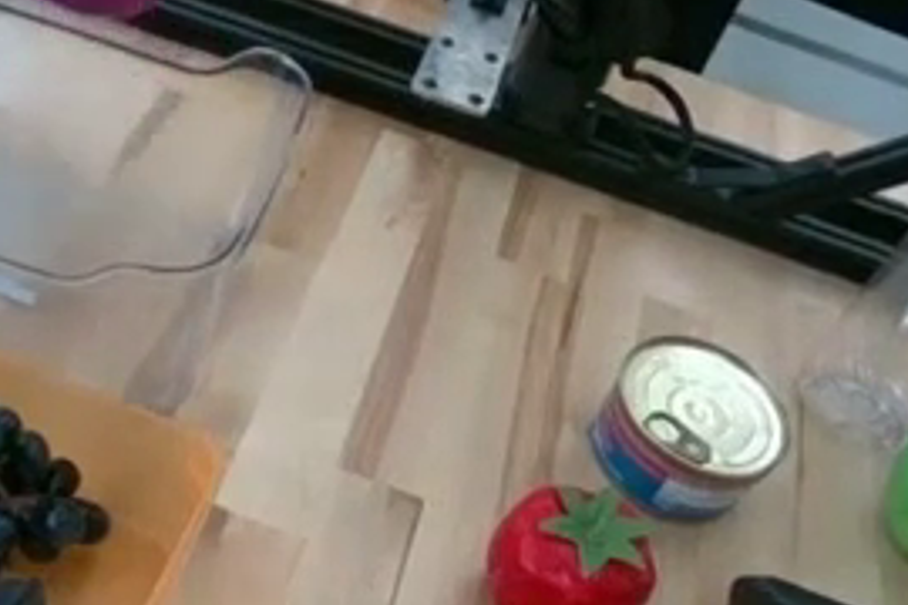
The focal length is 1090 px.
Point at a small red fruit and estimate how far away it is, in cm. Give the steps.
Position in the image: (573, 573)
Endpoints: (489, 569), (654, 569)
Size in the image = 654 - 489 = 165 px
Actual size ≈ 6.4 cm
Depth = focal length · actual size / size in the image = 1090 · 6.4 / 165 = 42.3 cm
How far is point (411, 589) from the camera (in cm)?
46.8
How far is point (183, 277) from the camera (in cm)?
56.1
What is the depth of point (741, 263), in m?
0.661
